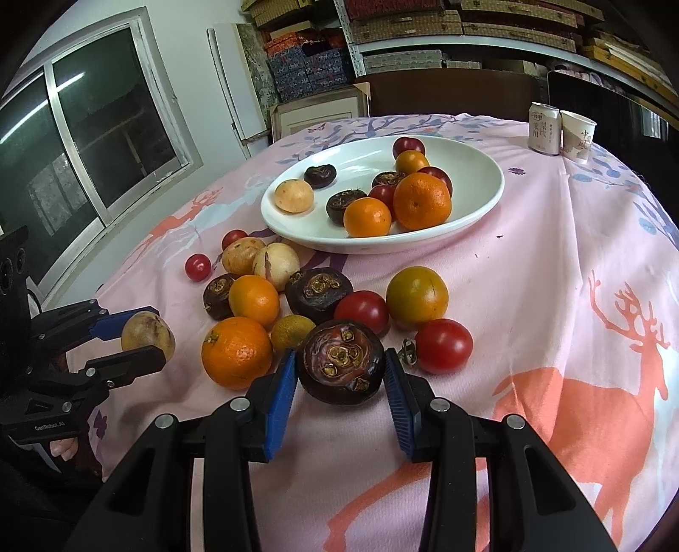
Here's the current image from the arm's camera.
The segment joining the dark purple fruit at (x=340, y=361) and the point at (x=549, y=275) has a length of 16cm.
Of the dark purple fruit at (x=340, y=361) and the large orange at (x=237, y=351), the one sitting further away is the large orange.
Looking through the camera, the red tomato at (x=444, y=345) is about 12cm away.
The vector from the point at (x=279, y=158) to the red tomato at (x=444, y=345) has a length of 51cm.
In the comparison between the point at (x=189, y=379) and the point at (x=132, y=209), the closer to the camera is the point at (x=189, y=379).
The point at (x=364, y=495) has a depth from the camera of 9cm.
